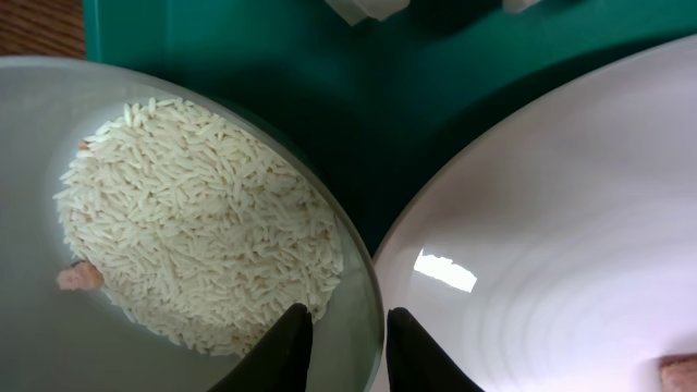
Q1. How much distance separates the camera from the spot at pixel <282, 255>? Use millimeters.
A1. Estimated at 117 mm.

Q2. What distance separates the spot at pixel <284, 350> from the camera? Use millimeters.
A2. The camera is 68 mm from the spot at pixel <284, 350>.

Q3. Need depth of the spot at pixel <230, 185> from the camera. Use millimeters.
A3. 108 mm.

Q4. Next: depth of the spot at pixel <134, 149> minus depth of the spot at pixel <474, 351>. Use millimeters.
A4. Around -24 mm, I think.

